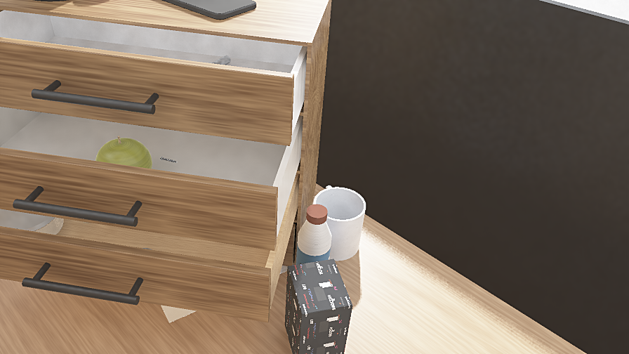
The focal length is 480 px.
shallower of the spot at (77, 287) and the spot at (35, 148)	spot at (77, 287)
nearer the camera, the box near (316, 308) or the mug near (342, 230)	box
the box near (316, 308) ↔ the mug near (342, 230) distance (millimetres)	215
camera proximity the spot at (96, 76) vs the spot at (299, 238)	spot at (96, 76)
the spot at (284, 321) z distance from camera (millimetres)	727
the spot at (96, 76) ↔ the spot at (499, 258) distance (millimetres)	912
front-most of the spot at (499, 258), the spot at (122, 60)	spot at (122, 60)
